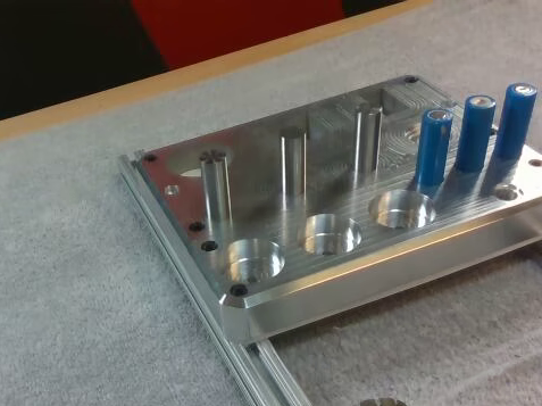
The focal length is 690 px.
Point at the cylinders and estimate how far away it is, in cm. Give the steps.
Pixel: (474, 130)
Edge pixels: (469, 173), (483, 96)
Span in the image = √((483 - 469)² + (173 - 96)²) = 78 px
Physical span ≈ 4.9 cm
Distance from the camera = focal length × physical span / span in the image = 690 × 4.9 / 78 = 43.3 cm
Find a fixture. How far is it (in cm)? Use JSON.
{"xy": [326, 245], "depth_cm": 42.6}
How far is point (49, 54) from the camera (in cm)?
100.2
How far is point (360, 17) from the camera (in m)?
0.800
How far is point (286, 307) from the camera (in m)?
0.404
